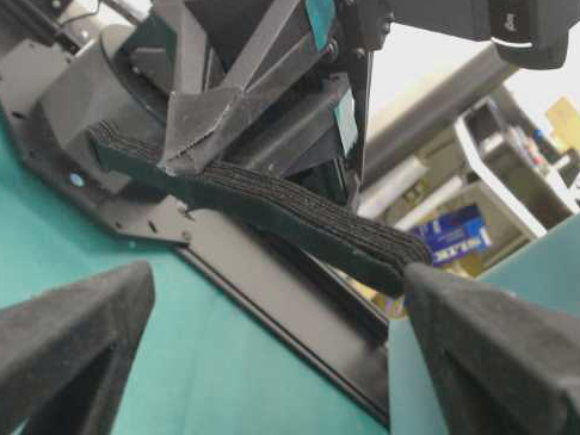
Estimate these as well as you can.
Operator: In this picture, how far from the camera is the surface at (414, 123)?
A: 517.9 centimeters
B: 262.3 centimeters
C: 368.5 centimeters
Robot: B
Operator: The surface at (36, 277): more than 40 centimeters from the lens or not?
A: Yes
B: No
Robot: A
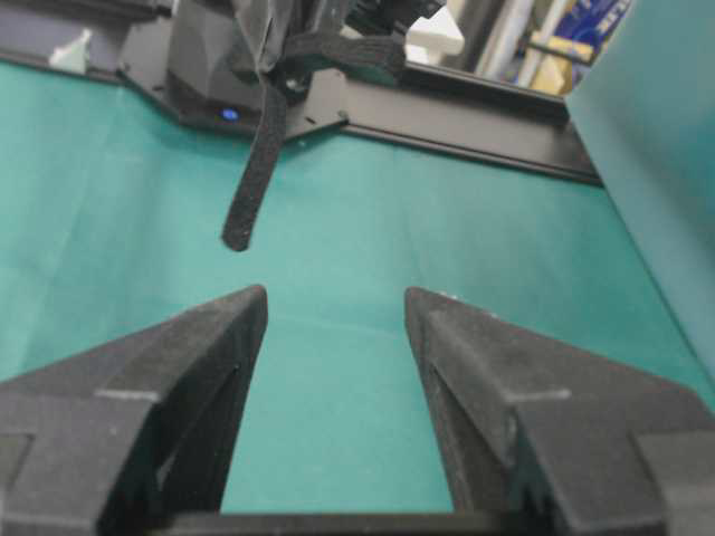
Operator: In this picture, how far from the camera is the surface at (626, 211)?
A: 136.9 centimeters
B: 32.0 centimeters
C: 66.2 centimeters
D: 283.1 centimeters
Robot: C
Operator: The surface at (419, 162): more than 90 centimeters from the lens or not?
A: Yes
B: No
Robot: B
